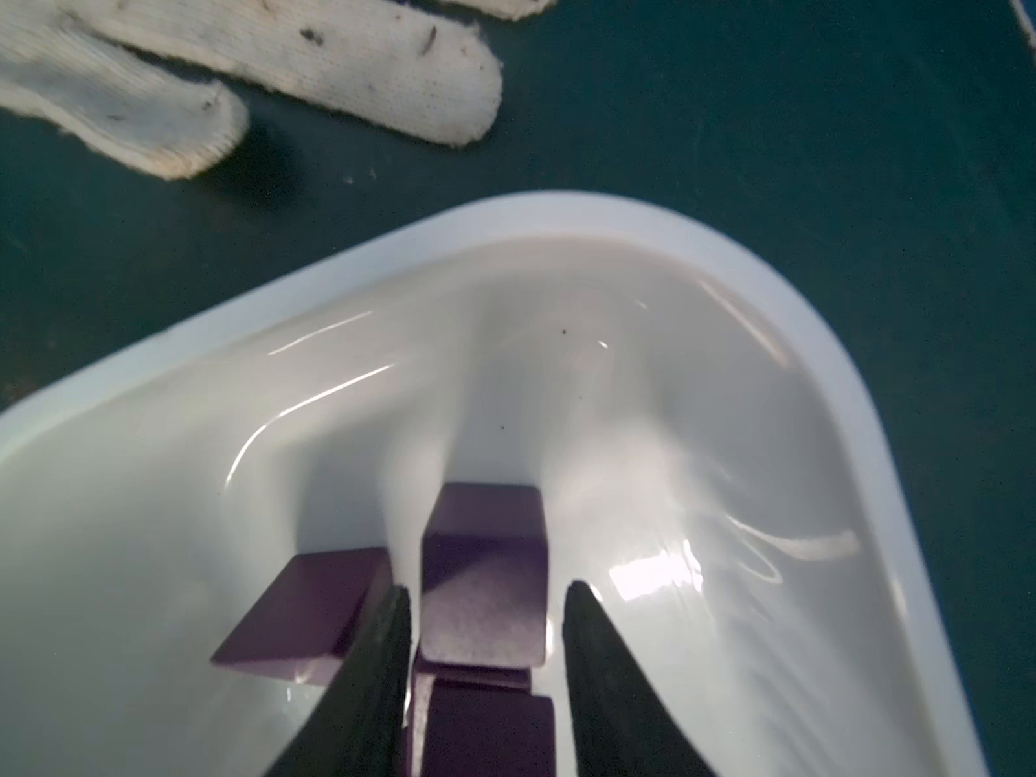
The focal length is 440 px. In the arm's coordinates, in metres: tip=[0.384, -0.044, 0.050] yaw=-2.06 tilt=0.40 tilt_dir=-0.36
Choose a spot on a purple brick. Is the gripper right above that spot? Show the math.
Purple brick: at (485, 606)
Where the gripper would land: (481, 605)
Error right in the picture: about 0.000 m
Error up in the picture: about 0.000 m
Picture right, in the arm's axes = (cos(yaw), sin(yaw)) = (cos(-2.06), sin(-2.06)) = (-0.470, -0.883)
Picture up, in the arm's axes = (-sin(yaw), cos(yaw)) = (0.883, -0.470)
Move = error right * picture right + error up * picture up = 0.000 * (-0.470, -0.883) + 0.000 * (0.883, -0.470) = (0.000, 0.000) m
Goal = tip + move = (0.384, -0.044) + (0.000, 0.000) = (0.384, -0.044) m
Length of the move = sqrt(0.000^2 + 0.000^2) = 0.000 m
Lined up (within 0.02 m)? 0.000 < 0.02, so yes
